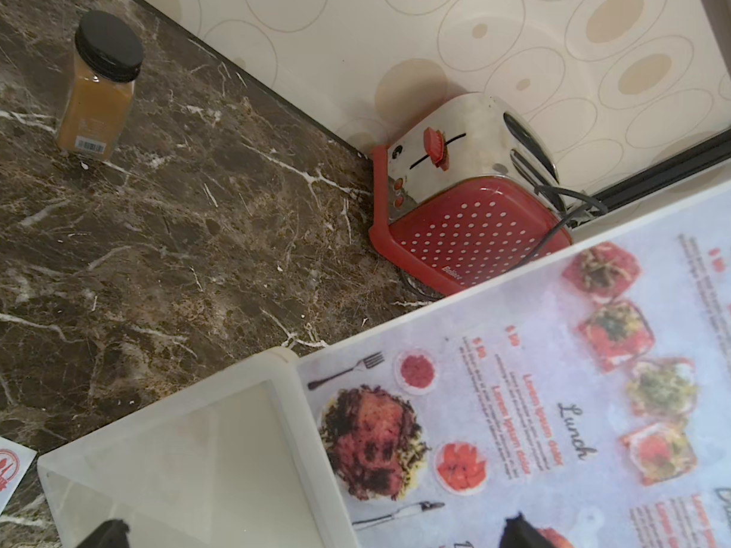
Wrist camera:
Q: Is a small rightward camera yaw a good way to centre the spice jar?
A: no
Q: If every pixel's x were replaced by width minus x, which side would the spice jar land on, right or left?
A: right
